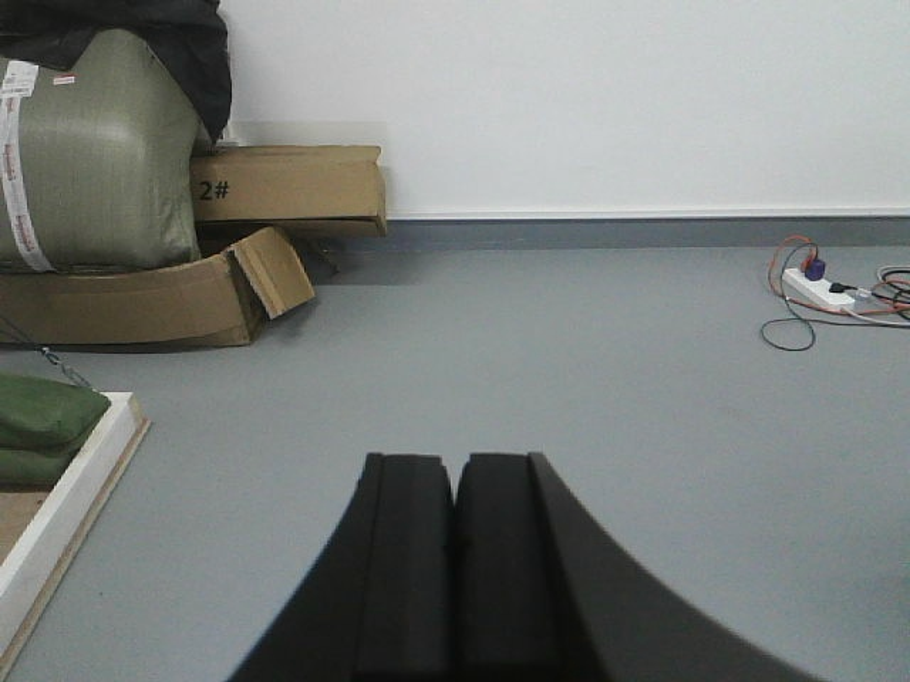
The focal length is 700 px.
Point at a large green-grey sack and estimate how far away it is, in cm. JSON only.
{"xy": [108, 134], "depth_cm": 160.6}
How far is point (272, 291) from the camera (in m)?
1.783
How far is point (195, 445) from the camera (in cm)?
150.1
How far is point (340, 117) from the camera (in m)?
2.066
